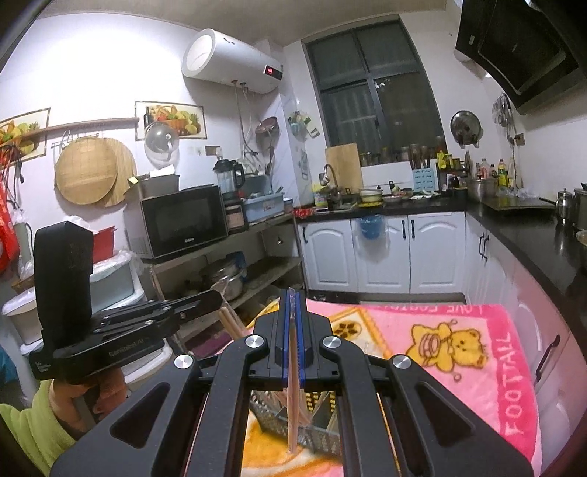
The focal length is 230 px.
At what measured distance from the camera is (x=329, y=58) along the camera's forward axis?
187.4 centimetres

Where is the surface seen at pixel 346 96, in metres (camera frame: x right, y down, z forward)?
(0.548, -1.463, 1.961)

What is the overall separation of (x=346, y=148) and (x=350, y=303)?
1.38 metres

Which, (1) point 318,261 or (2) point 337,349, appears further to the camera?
(1) point 318,261

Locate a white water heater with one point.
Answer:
[231,61]

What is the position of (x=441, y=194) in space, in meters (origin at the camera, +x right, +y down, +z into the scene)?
(1.158, -0.350, 1.474)

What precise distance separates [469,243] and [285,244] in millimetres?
1396

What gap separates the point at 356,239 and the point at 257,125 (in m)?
1.37

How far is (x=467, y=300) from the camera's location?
1.11 meters

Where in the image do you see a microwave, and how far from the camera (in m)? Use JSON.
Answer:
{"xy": [182, 220], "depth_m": 0.931}

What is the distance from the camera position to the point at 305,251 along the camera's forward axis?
1.83 m

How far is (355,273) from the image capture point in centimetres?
166.6

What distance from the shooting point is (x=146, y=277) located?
0.85m

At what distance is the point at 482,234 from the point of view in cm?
83.4

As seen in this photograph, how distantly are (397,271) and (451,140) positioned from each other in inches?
48.13

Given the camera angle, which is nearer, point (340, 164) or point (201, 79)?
point (201, 79)

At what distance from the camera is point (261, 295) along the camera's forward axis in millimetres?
1511

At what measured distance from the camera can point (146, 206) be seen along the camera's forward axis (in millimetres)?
806

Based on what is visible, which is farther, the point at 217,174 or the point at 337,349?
the point at 217,174

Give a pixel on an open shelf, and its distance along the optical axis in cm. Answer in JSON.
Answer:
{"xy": [236, 236], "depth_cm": 124.7}
